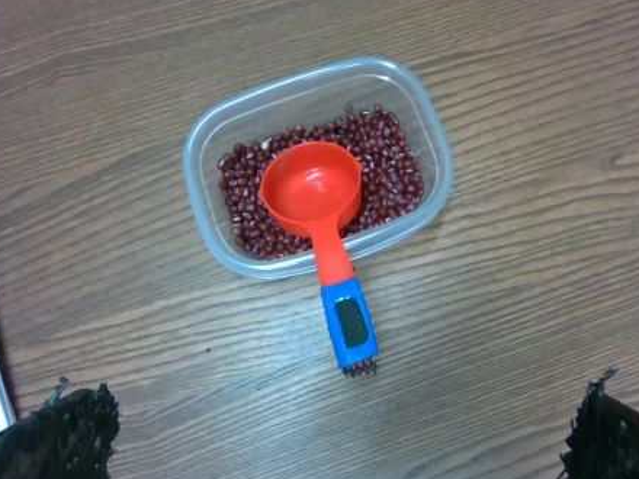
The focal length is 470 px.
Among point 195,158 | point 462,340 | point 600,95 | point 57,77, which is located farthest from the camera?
point 57,77

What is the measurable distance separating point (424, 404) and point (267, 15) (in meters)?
0.328

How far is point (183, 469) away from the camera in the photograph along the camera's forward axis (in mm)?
333

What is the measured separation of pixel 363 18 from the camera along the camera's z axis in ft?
1.258

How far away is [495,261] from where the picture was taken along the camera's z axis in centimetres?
33.9

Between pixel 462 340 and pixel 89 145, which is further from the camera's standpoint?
pixel 89 145

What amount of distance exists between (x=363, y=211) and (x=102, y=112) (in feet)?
0.752

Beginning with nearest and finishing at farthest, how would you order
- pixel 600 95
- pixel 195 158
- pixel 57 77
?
pixel 195 158 → pixel 600 95 → pixel 57 77

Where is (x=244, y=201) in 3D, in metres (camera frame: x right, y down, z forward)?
(-0.050, -0.026, 0.326)

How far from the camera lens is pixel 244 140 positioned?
32.7cm

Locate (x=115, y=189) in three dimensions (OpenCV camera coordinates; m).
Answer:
(-0.157, -0.039, 0.374)

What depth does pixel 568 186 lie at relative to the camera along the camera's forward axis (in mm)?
344

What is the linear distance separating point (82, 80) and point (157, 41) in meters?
0.069

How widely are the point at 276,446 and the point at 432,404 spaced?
0.369 ft

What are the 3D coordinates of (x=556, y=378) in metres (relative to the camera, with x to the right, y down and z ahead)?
(0.168, 0.098, 0.321)

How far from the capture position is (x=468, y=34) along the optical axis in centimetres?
37.3

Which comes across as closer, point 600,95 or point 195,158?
point 195,158

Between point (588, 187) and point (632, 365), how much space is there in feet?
0.432

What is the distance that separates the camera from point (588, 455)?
0.086 metres

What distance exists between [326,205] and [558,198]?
0.177m

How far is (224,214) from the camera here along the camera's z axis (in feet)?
1.040

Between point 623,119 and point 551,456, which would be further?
point 623,119

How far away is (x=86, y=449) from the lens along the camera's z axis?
8.7 centimetres
